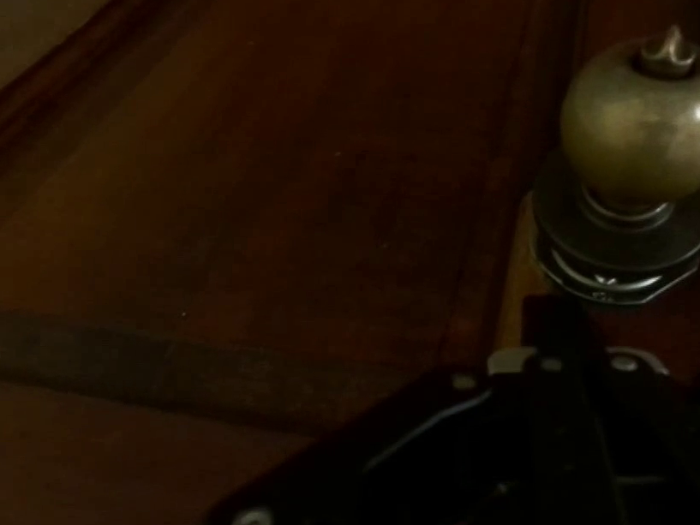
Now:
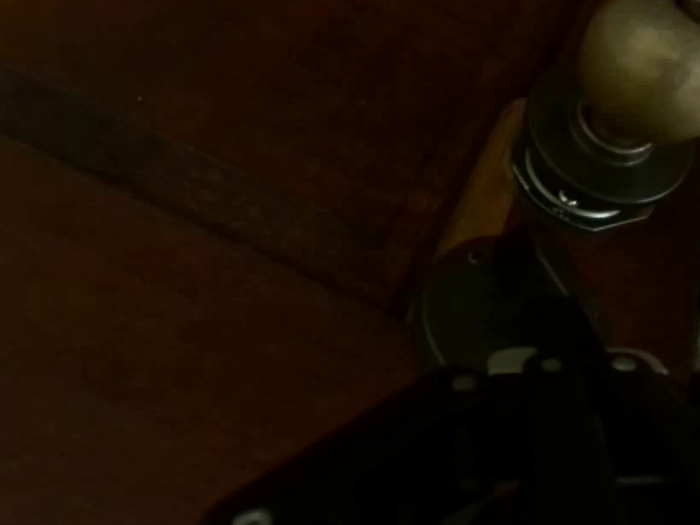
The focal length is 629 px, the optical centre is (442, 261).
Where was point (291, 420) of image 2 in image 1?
out of view
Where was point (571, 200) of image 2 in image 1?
[609, 279]
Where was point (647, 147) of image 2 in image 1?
[665, 206]
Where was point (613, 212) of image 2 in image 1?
[655, 278]
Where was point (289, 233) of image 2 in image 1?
[343, 400]
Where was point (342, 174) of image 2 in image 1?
[381, 323]
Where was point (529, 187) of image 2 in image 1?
[562, 279]
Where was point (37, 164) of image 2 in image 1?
[102, 412]
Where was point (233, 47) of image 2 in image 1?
[256, 236]
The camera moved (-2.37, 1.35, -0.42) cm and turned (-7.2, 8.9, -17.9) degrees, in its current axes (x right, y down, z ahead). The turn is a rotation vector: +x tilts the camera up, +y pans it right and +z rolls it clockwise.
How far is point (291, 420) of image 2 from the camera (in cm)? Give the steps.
Same point in image 1: out of view, so can't triangulate
Estimated depth ~ 16.8 cm
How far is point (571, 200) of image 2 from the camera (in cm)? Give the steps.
Same point in image 1: (609, 279)
Lens distortion: small
Corrected for the turn = (609, 279) rotated by (7.2, -8.9, 17.9) degrees = (508, 236)
Parallax in x = 508 - 571 = -63 px
Pixels from centre = 508 - 442 = 66 px
Depth = (focal length * move right - pixels from centre * move ahead) / parallax = (629 * (-2.37) - 66 * (-0.42)) / (-63) = (-1490.73 - (-27.72)) / (-63) = -1463.01 / (-63) = 23.2 cm
